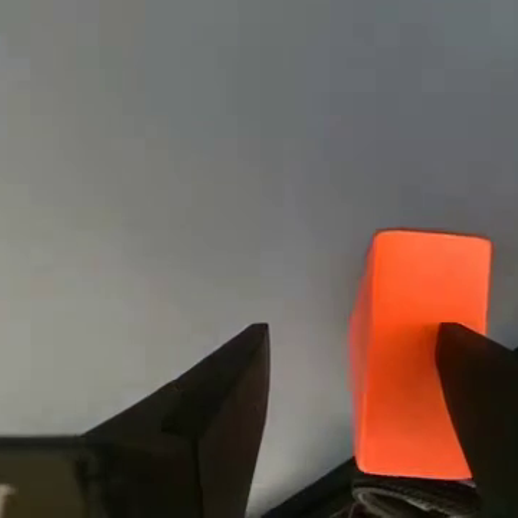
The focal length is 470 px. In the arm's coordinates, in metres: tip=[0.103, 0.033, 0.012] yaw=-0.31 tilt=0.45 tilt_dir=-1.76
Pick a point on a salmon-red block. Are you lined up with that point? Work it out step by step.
Salmon-red block: at (419, 346)
Going straight down, the gripper lands at: (351, 324)
Error right in the image ≈ 0.016 m
Error up in the image ≈ 0.000 m
Image right, in the arm's axes = (cos(yaw), sin(yaw)) = (cos(-0.31), sin(-0.31)) = (0.952, -0.305)
Image up, in the arm's axes = (-sin(yaw), cos(yaw)) = (0.305, 0.952)
Move = error right × image right + error up × image up = 0.016 × (0.952, -0.305) + 0.000 × (0.305, 0.952) = (0.015, -0.005) m
Target = tip + move = (0.103, 0.033) + (0.015, -0.005) = (0.118, 0.028) m
Distance to move = √(0.015² + (-0.005)²) = 0.016 m
Lined up (within 0.02 m)? 0.016 < 0.02, so yes
